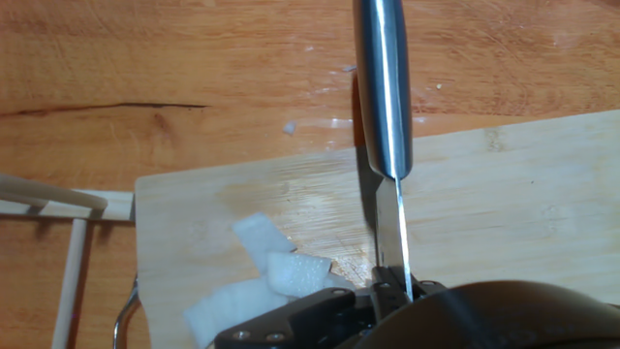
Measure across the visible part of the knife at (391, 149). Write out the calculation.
Actual size ≈ 1.7 cm
Edge pixels: (368, 151), (411, 149)
Size in the image = √((411 - 368)² + (151 - 149)²) = 43 px
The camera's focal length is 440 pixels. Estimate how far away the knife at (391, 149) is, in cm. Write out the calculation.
Depth = focal length · actual size / size in the image = 440 · 1.7 / 43 = 17.4 cm
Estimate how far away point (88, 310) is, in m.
0.298
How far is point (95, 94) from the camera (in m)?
0.333
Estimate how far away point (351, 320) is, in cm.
13.8
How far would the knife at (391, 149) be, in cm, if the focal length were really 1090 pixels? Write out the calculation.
Depth = focal length · actual size / size in the image = 1090 · 1.7 / 43 = 43.1 cm
